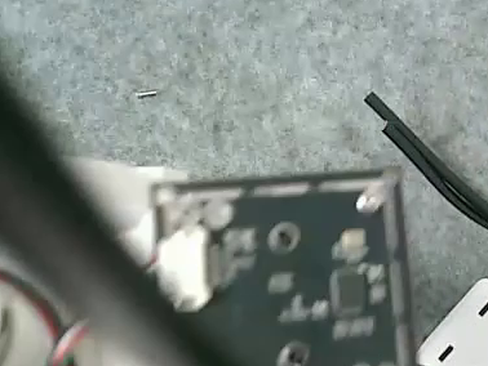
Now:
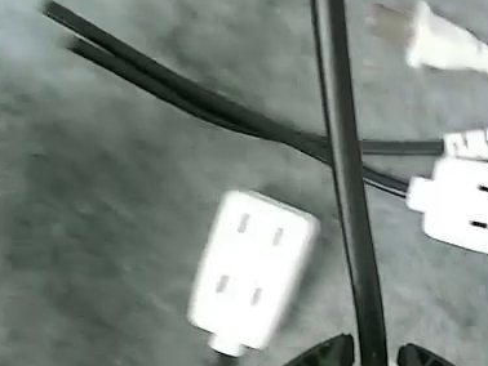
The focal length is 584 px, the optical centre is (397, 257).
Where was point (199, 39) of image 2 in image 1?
[461, 147]
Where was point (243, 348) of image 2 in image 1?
out of view
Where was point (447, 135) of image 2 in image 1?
out of view
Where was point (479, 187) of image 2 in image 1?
out of view
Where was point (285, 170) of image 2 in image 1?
out of view
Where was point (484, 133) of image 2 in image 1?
out of view
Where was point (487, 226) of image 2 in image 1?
out of view
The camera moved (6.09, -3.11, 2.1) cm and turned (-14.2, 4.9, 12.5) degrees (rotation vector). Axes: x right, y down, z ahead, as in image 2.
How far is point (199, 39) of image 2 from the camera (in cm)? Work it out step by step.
Same point in image 1: (461, 147)
Lens distortion: small
Corrected for the turn = (461, 147) rotated by (14.2, -4.9, -12.5) degrees = (370, -19)
Parallax in x = 370 - 199 = 171 px
Pixels from centre = 370 - 397 = -27 px
Depth = (focal length · move right - pixels from centre · move ahead) / parallax = (584 · 6.09 - (-27) · 2.1) / 171 = (3556.56 - (-56.7)) / 171 = 3613.26 / 171 = 21.1 cm
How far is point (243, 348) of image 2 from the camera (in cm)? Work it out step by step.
Same point in image 1: out of view, so can't triangulate
Depth ≈ 21.8 cm
